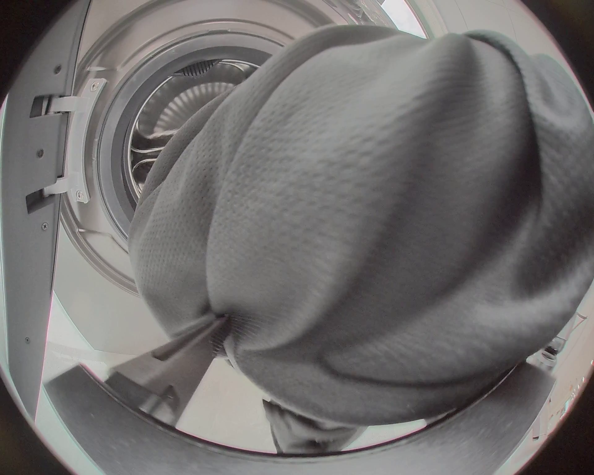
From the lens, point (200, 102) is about 28.2 centimetres away.
